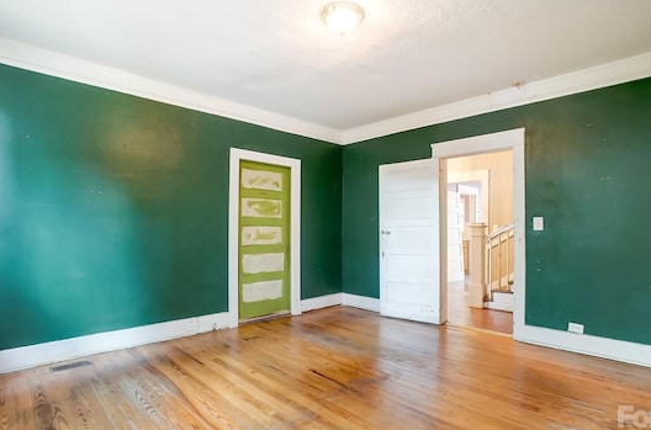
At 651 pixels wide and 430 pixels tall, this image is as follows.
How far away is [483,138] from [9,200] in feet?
15.2

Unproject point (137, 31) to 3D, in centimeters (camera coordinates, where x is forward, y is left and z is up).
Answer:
(278, 146, 145)

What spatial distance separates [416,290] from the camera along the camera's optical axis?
4.40 meters

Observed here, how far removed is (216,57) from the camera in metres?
3.15

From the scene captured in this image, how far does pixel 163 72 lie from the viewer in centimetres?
352

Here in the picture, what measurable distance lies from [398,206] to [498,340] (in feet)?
6.79

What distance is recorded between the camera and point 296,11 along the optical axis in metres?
2.41

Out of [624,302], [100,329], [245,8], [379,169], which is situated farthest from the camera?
[379,169]

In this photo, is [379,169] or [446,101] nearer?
[446,101]

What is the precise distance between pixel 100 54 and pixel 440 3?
296 cm

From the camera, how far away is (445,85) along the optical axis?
3.58 meters

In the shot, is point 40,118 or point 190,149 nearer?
point 40,118

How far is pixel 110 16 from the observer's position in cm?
260

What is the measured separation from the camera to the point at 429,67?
3169mm

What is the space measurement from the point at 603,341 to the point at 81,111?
5357 mm

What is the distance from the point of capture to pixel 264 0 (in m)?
2.31

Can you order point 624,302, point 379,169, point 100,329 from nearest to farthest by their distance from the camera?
point 624,302 → point 100,329 → point 379,169

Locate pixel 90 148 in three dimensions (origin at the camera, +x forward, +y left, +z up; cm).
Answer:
(339, 222, 63)

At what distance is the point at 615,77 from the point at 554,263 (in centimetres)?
185

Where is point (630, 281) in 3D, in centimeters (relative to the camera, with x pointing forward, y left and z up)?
(284, -277, -60)

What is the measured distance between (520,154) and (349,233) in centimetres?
271

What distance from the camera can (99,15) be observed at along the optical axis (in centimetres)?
260

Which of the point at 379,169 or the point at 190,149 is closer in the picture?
the point at 190,149
